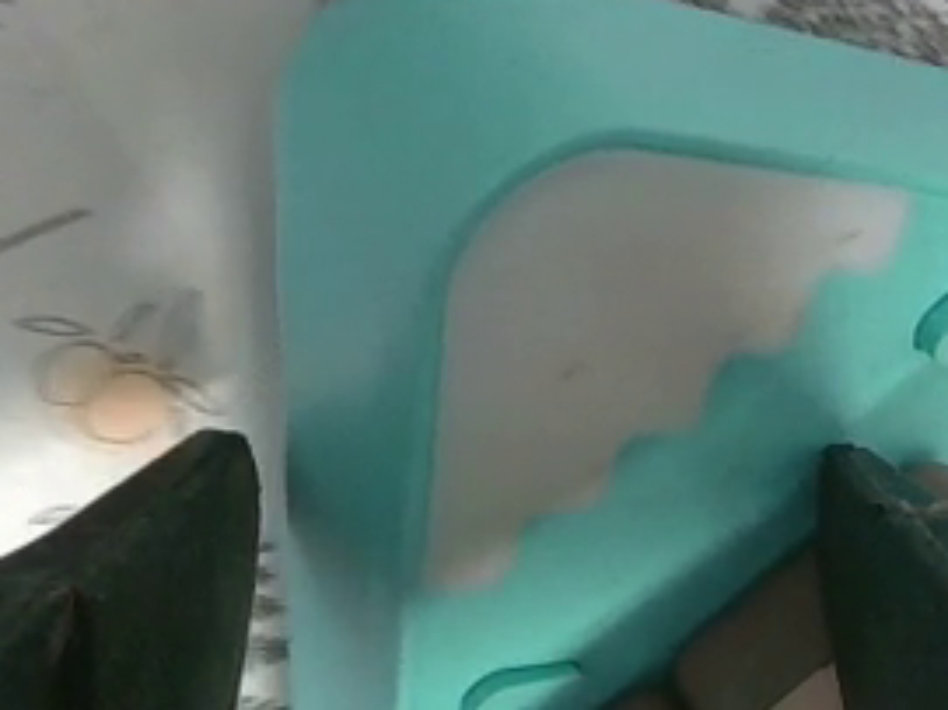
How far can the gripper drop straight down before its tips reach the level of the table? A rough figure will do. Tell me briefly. I'd estimate 3 cm.
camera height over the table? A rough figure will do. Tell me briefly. The camera is at 14 cm.
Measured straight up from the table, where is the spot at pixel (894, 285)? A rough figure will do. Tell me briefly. It's 4 cm up.
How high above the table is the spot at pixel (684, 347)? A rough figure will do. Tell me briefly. Its height is 5 cm.
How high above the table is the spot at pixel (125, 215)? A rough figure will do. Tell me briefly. It's 0 cm up.
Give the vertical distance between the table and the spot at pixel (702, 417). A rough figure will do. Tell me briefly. Its height is 4 cm.
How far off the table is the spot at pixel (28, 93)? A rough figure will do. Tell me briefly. Its height is 0 cm.
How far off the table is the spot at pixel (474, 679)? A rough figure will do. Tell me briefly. Its height is 4 cm.
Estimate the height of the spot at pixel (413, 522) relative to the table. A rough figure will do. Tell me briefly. It's 5 cm up.
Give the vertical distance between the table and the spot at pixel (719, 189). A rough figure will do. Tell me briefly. Its height is 5 cm.
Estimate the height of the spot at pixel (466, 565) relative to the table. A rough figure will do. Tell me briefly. Its height is 4 cm.
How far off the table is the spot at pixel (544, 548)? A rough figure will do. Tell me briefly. It's 4 cm up.
